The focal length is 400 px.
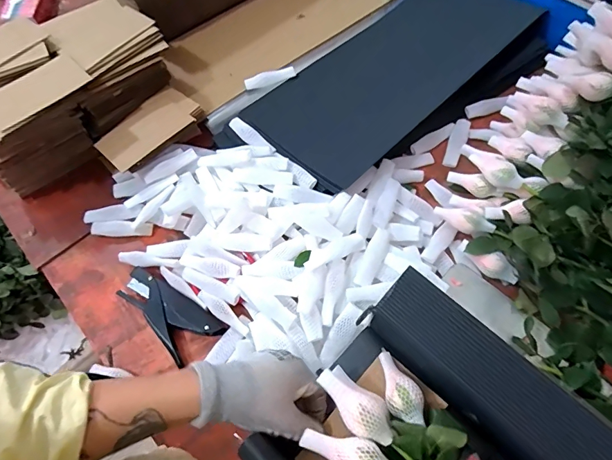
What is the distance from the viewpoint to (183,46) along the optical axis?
2.569ft

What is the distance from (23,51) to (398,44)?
2.063ft

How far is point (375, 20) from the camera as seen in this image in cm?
76.6

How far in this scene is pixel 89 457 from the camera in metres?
0.317

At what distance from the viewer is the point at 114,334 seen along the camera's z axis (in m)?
0.556

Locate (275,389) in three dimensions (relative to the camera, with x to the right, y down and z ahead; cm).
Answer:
(-2.8, 14.6, 36.4)

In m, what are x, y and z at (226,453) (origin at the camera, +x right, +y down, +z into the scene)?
(-0.096, 0.268, 0.478)

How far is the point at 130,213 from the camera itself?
621 millimetres

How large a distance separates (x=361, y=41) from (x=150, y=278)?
554 millimetres

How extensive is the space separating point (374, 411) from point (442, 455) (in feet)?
0.212

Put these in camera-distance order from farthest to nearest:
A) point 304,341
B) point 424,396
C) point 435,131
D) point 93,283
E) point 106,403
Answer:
point 435,131, point 93,283, point 304,341, point 424,396, point 106,403

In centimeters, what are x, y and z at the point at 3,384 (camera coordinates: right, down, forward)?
(-23.3, 11.9, 30.6)

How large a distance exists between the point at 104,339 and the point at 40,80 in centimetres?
39.8

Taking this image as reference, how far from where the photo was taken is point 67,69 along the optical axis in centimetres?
60.6

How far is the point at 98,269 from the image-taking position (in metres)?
0.599

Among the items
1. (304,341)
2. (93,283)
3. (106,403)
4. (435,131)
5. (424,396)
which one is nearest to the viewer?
(106,403)

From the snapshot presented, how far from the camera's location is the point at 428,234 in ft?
1.904

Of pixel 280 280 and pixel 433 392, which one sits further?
pixel 280 280

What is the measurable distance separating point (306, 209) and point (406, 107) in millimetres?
313

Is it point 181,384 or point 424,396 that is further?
point 424,396

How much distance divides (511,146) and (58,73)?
68.8cm

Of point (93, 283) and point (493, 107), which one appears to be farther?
point (493, 107)

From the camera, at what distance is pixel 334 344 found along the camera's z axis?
0.502 m
